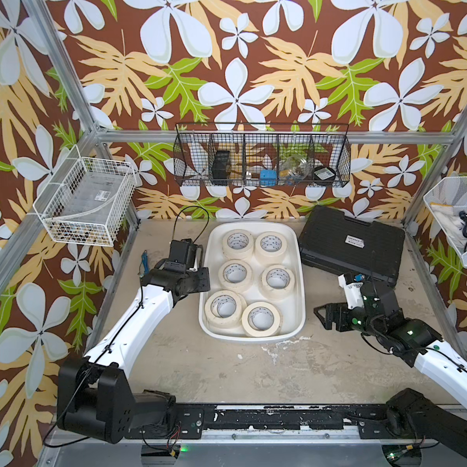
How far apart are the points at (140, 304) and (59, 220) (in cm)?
34.4
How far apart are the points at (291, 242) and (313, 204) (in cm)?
24.6
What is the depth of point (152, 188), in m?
1.15
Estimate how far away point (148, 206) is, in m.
1.23
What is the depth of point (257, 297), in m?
1.00
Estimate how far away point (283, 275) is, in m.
1.00
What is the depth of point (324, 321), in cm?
71.3
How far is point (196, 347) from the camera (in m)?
0.88
